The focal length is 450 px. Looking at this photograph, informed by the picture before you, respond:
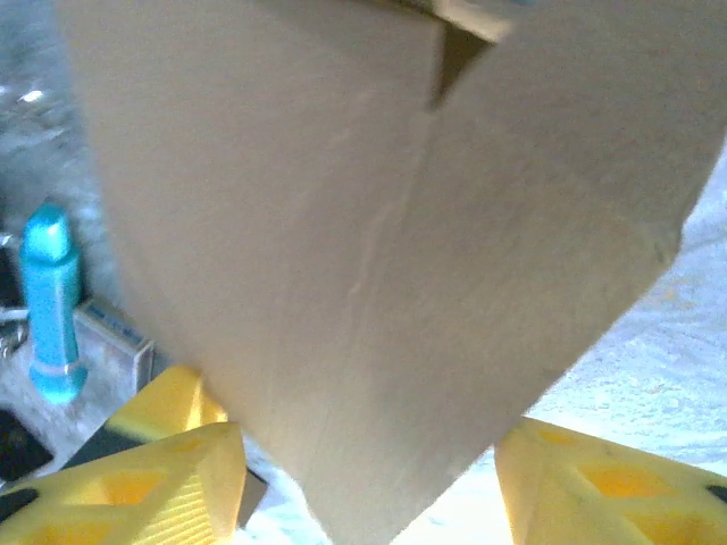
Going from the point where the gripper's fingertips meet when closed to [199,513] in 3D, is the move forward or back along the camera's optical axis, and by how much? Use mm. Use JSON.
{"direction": "back", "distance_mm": 21}

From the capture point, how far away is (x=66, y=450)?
2.146 ft

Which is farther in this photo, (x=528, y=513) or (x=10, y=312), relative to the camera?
(x=10, y=312)

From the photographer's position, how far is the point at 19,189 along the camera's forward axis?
0.958 ft

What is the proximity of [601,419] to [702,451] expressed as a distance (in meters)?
0.040

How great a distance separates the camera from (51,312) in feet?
1.050

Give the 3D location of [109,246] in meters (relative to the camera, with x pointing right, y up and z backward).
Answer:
(-0.168, 0.017, -0.289)

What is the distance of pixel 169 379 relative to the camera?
0.672ft

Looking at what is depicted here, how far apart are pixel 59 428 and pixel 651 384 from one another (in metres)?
0.745

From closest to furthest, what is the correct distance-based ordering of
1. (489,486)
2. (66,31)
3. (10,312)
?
1. (66,31)
2. (489,486)
3. (10,312)

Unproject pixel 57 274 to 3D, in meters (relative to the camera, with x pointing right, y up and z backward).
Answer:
(-0.203, -0.001, -0.290)

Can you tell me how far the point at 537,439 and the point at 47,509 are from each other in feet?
0.251

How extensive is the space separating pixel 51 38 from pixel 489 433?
0.810 feet

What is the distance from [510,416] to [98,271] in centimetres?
31.4

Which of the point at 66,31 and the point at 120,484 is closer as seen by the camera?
the point at 120,484

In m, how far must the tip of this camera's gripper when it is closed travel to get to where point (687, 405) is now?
0.158

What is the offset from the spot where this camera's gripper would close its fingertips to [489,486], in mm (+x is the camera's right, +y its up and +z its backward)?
(76, -97, -180)

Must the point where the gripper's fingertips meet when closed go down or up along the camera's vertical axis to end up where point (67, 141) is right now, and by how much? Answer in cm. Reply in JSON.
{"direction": "up", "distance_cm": 10.8}

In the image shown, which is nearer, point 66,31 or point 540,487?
point 540,487

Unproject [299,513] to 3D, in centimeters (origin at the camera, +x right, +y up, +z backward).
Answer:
(-6.5, -24.0, -43.8)

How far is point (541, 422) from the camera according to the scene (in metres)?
0.086

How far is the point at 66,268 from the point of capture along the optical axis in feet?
0.960

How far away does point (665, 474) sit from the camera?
2.60 inches

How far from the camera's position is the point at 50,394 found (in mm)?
396

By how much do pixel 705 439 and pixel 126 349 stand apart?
0.351 m

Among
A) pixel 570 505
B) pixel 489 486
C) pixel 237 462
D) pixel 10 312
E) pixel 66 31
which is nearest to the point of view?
pixel 570 505

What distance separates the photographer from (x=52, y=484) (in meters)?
0.067
